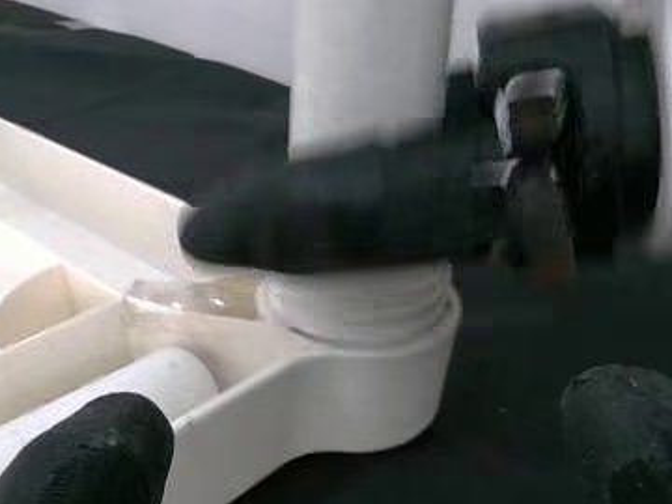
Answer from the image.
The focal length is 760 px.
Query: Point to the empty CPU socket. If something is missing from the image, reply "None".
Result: None
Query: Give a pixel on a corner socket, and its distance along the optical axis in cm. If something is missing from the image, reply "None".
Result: (x=351, y=366), 21.9 centimeters
